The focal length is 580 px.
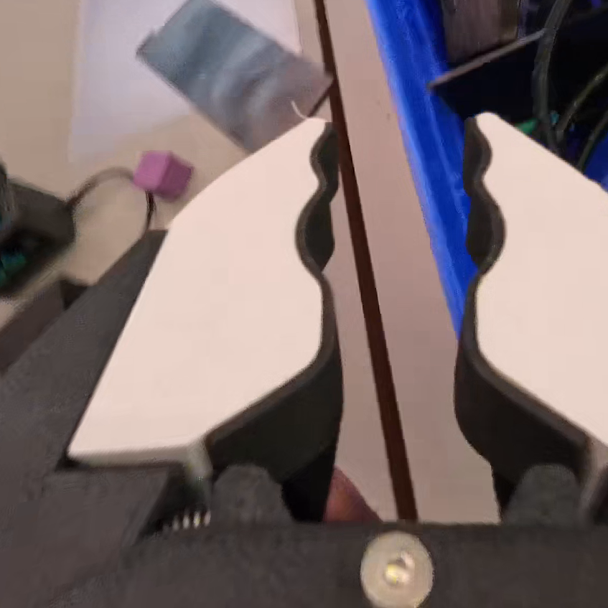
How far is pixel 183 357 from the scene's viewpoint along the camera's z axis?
7.9 centimetres

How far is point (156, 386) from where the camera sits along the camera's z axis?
0.077m

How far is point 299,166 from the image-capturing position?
106 millimetres

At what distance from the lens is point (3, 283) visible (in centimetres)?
45.8

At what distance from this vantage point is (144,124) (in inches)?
17.46

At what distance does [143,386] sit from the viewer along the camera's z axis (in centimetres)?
7.7

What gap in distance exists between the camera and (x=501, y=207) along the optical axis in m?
0.091
